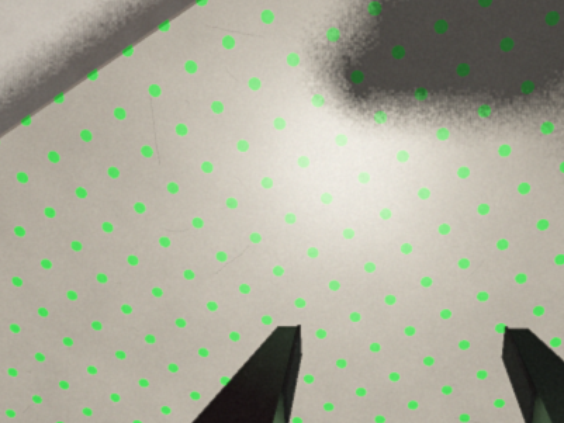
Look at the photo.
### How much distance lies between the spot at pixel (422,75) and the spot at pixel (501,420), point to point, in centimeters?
Approximately 23.8 centimeters.

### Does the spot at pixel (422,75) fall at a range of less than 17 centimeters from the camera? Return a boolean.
false

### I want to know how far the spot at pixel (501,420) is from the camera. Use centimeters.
Depth: 38.1 centimeters.

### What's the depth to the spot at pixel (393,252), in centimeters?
Maybe 35.5 centimeters.

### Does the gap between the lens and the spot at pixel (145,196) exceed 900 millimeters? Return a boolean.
false

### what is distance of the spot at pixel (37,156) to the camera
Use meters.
It's about 0.374 meters away.

